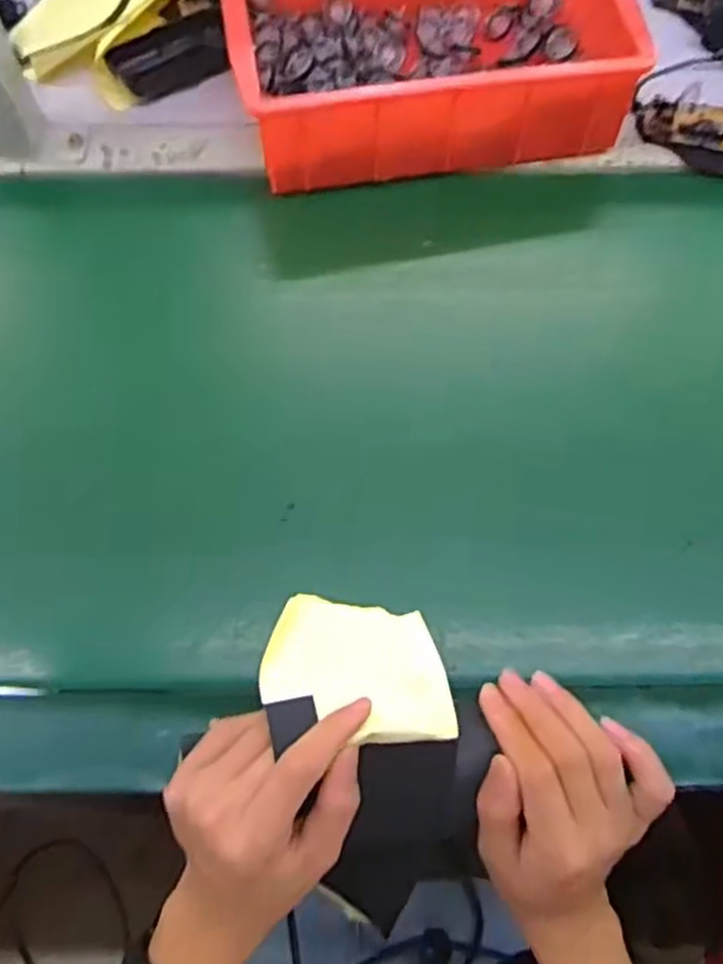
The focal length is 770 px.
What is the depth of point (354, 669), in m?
0.41
